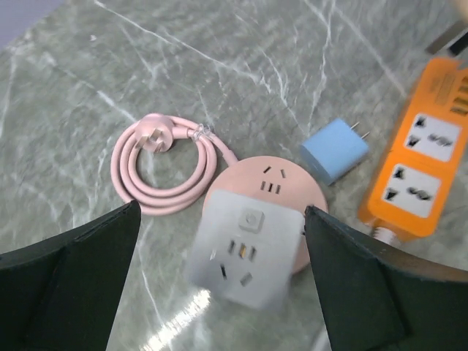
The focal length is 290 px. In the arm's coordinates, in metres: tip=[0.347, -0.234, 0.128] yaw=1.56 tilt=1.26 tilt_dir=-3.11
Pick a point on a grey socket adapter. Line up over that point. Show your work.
Grey socket adapter: pixel (241, 259)
Going straight down, the gripper lands at: (228, 221)
Gap right in the image ≈ 0.008 m
Gap up in the image ≈ -0.022 m
Image right, in the arm's axes = (cos(yaw), sin(yaw)) = (cos(1.56), sin(1.56)) = (0.011, 1.000)
Image up, in the arm's axes = (-sin(yaw), cos(yaw)) = (-1.000, 0.011)
Move = gap right · image right + gap up · image up = 0.008 · (0.011, 1.000) + (-0.022) · (-1.000, 0.011) = (0.022, 0.008) m
Goal = tip + move = (0.347, -0.234) + (0.022, 0.008) = (0.369, -0.226) m
Length of the move = √(0.022² + 0.008²) = 0.023 m
Lined up before moving (within 0.02 m)? 0.023 ≥ 0.02, so no
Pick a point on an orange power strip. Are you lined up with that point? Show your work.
Orange power strip: pixel (405, 197)
Going straight down, the gripper lands at: (228, 221)
Gap right in the image ≈ 0.127 m
Gap up in the image ≈ 0.027 m
Image right, in the arm's axes = (cos(yaw), sin(yaw)) = (cos(1.56), sin(1.56)) = (0.011, 1.000)
Image up, in the arm's axes = (-sin(yaw), cos(yaw)) = (-1.000, 0.011)
Move = gap right · image right + gap up · image up = 0.127 · (0.011, 1.000) + 0.027 · (-1.000, 0.011) = (-0.026, 0.127) m
Goal = tip + move = (0.347, -0.234) + (-0.026, 0.127) = (0.321, -0.107) m
Length of the move = √((-0.026)² + 0.127²) = 0.130 m
Lined up (within 0.02 m)? 0.130 ≥ 0.02, so no
